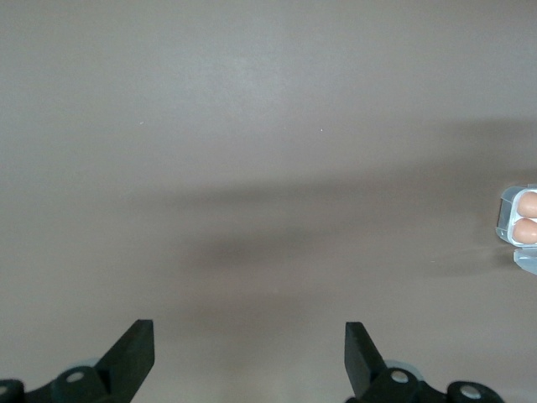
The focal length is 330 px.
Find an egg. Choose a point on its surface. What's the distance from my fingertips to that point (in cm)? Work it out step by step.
Where the fingertips would meet: at (250, 328), depth ≈ 16.4 cm
Egg: at (524, 230), depth ≈ 52.7 cm
Forward = object depth - fingertip depth = 52.7 - 16.4 = 36.3 cm
Right of the fingertips ≈ 42.6 cm
Down from the fingertips ≈ -2.1 cm
Straight-line distance = √(forward² + right² + down²) = √(36.3² + 42.6² + (-2.1)²) = 56.0 cm
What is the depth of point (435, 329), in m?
0.61
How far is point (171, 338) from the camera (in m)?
0.58
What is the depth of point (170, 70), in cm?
47.6
